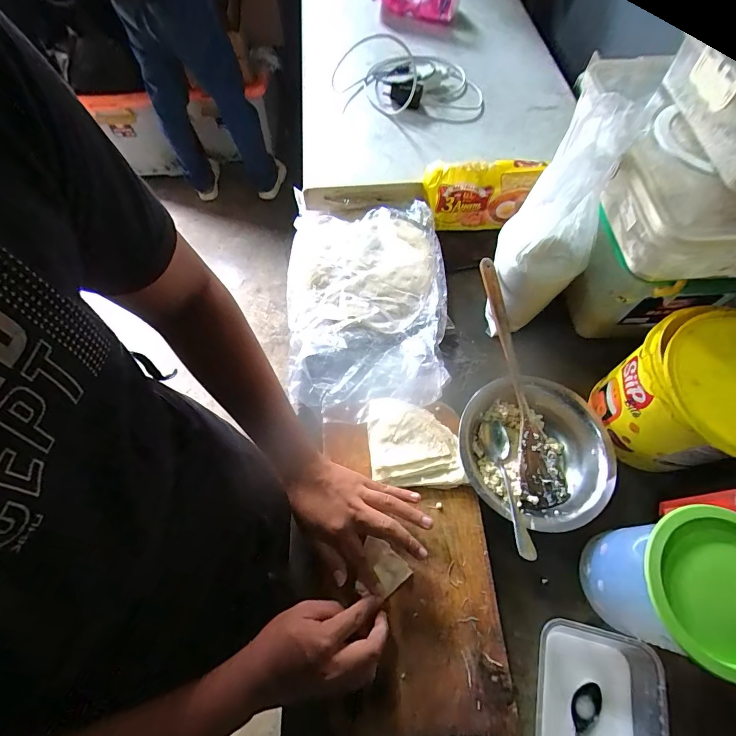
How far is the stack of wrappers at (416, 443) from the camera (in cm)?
49.2
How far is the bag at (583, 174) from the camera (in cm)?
47.5
